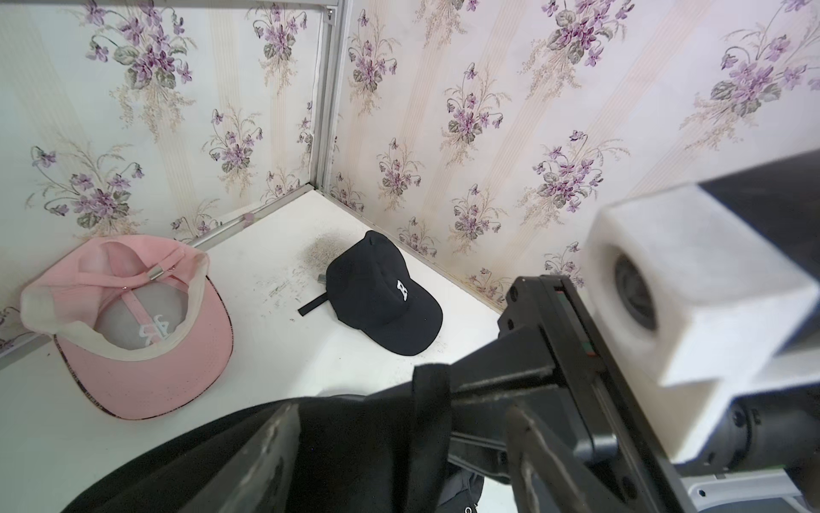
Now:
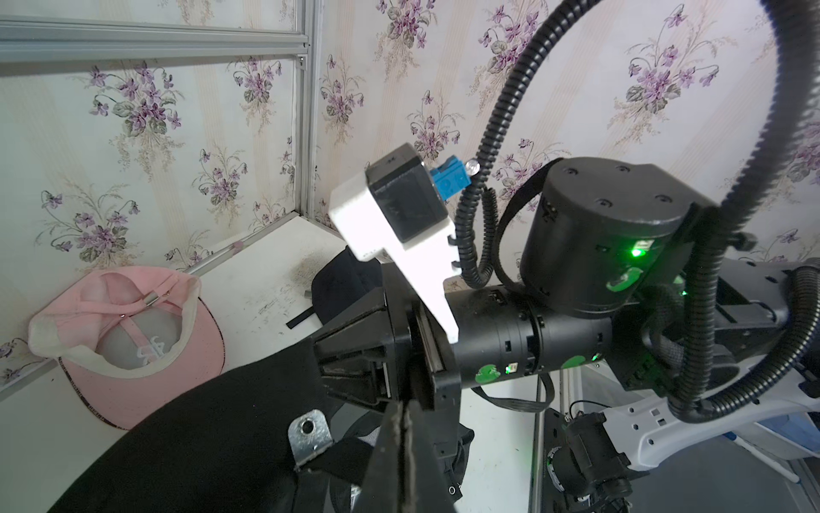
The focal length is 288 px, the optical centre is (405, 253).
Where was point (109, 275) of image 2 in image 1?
[111, 244]
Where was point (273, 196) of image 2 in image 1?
[288, 166]
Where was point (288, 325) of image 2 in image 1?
[300, 311]
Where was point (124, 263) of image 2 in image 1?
[127, 230]
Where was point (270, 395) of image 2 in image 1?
moved
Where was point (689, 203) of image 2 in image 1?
moved
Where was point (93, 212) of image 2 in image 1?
[91, 174]
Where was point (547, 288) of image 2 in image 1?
moved
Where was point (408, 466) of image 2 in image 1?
on the gripper
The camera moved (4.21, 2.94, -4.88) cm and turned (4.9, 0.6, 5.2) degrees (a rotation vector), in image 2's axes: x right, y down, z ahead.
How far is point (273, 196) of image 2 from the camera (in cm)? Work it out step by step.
Same point in image 1: (288, 166)
Lens distortion: small
With the camera's turn undone = (288, 166) rotated by (-4.9, -0.6, -5.2) degrees = (281, 203)
Parallax in x = 281 - 273 = 8 px, too small to triangulate
Estimated depth ≈ 77.0 cm
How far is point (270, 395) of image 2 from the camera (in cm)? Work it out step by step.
Same point in image 1: it moved, so can't triangulate
Estimated depth ≈ 15.6 cm
